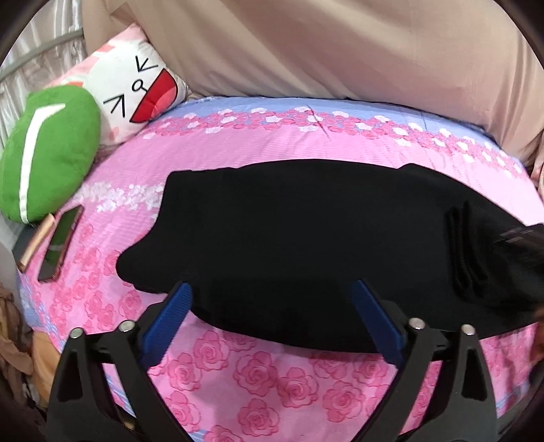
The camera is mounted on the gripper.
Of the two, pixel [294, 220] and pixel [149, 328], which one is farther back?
pixel [294, 220]
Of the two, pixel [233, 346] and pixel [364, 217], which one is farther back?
pixel [364, 217]
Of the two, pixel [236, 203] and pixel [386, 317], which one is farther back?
pixel [236, 203]
